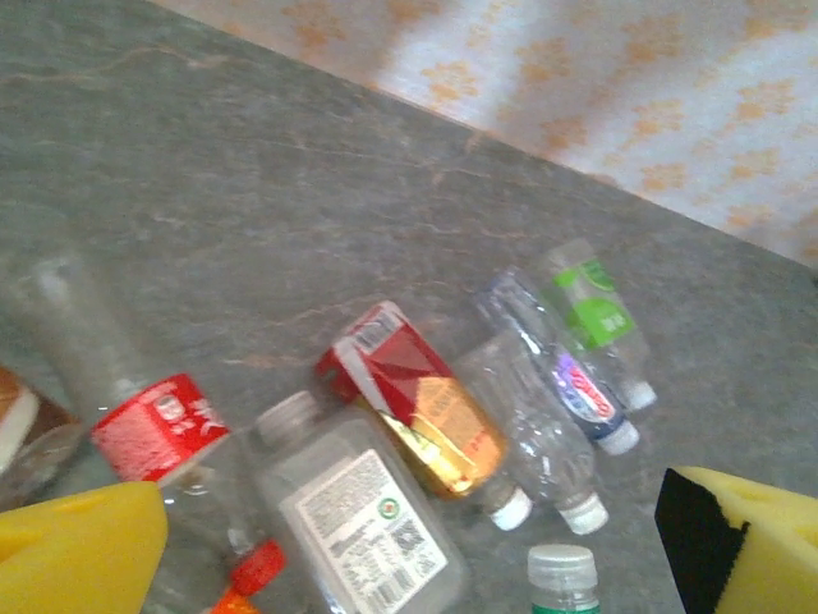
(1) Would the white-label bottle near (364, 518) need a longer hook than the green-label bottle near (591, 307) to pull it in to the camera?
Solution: no
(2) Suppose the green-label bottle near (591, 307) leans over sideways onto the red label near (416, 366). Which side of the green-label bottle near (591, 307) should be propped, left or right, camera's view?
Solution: left
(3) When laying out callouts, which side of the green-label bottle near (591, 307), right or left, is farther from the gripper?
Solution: right
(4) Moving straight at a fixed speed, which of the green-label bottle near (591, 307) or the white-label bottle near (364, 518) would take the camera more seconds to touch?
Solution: the green-label bottle
